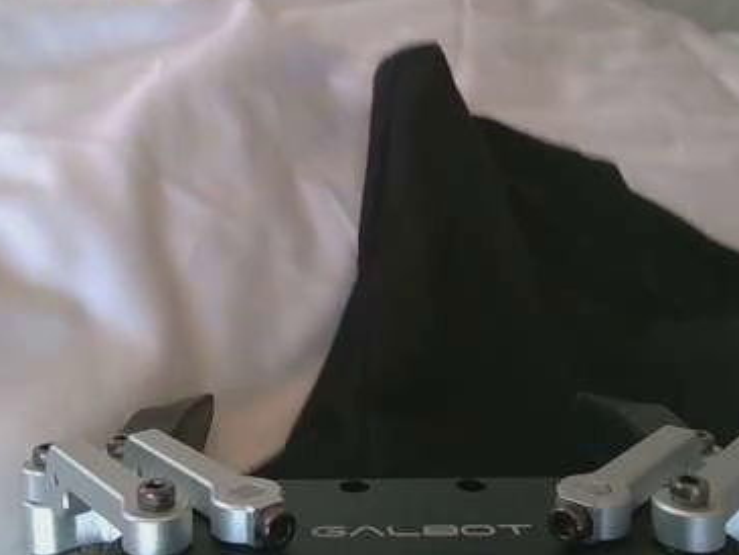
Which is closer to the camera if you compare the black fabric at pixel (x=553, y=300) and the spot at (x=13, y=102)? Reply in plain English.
Comparing the black fabric at pixel (x=553, y=300) with the spot at (x=13, y=102), the nearer to the camera is the spot at (x=13, y=102).
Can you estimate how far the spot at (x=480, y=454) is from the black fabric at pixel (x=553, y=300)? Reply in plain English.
The estimated distance from the spot at (x=480, y=454) to the black fabric at pixel (x=553, y=300) is 10.2 cm.
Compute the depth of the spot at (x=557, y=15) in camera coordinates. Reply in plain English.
The picture puts the spot at (x=557, y=15) at a depth of 86.7 cm.
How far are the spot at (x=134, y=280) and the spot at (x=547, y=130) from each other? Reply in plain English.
In the real scene, the spot at (x=134, y=280) and the spot at (x=547, y=130) are separated by 33.8 cm, point to point.
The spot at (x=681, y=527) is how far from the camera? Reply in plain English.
Relative to the camera, the spot at (x=681, y=527) sits at a depth of 12.8 cm.
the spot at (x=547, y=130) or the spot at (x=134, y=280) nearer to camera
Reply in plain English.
Weighing the spot at (x=547, y=130) against the spot at (x=134, y=280) for camera distance, the nearer is the spot at (x=134, y=280).
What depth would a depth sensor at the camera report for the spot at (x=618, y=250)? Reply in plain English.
By my estimate, the spot at (x=618, y=250) is 38.7 cm from the camera.
